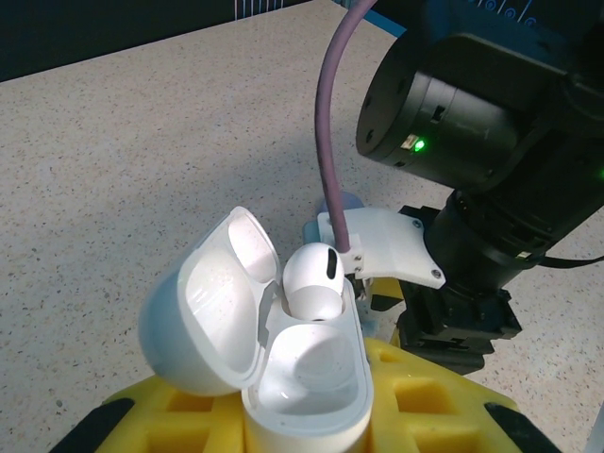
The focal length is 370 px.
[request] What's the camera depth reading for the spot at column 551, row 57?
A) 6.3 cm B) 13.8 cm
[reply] B)
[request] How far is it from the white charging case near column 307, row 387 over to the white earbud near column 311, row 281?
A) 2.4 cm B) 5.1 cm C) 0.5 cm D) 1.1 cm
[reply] A)
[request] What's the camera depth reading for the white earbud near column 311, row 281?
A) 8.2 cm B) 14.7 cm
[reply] A)
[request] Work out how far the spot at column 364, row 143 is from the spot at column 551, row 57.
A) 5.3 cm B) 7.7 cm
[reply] B)
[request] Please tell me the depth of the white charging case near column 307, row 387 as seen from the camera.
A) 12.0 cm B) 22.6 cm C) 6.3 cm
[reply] C)
